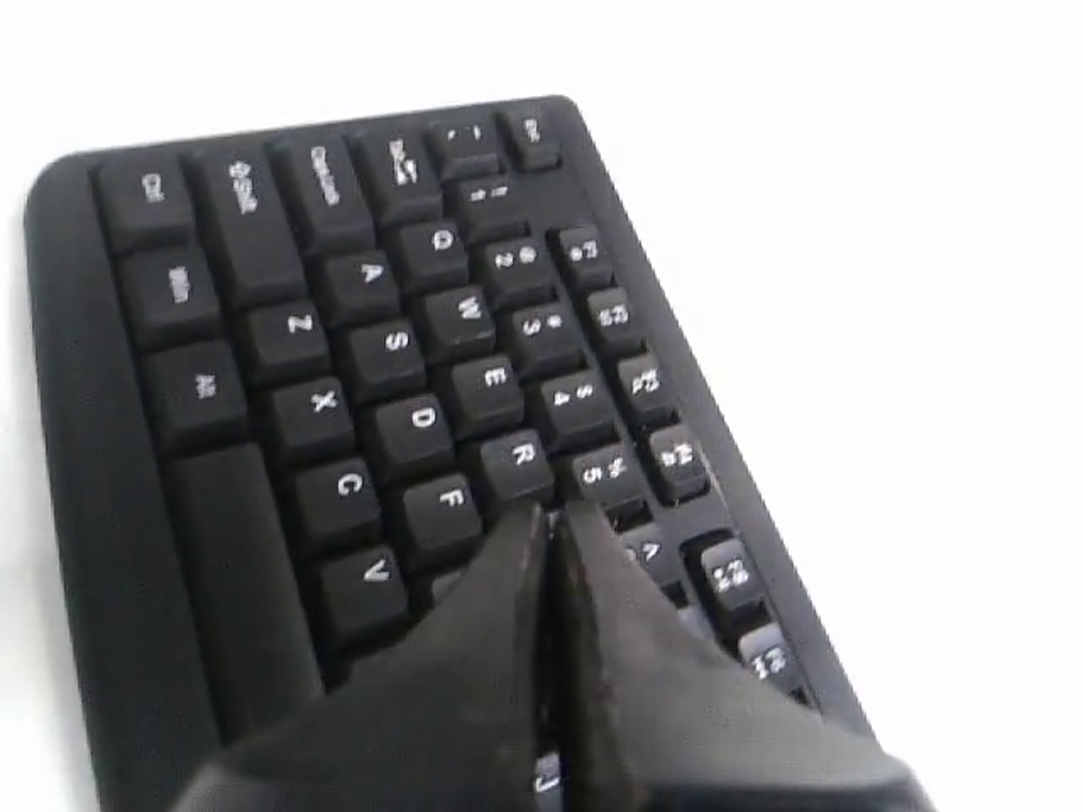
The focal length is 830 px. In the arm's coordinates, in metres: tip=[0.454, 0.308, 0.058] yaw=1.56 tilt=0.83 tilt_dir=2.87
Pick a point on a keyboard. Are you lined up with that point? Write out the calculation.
Keyboard: pixel (329, 342)
Spot straight below the gripper: (447, 657)
Offset right in the image ~ -0.034 m
Offset up in the image ~ 0.064 m
Image right, in the arm's axes = (cos(yaw), sin(yaw)) = (cos(1.56), sin(1.56)) = (0.011, 1.000)
Image up, in the arm's axes = (-sin(yaw), cos(yaw)) = (-1.000, 0.011)
Move = offset right * image right + offset up * image up = -0.034 * (0.011, 1.000) + 0.064 * (-1.000, 0.011) = (-0.064, -0.033) m
New position = tip + move = (0.454, 0.308) + (-0.064, -0.033) = (0.390, 0.275) m
Distance to move = sqrt((-0.064)**2 + (-0.033)**2) = 0.072 m
Lined up (within 0.02 m)? 0.072 >= 0.02, so no
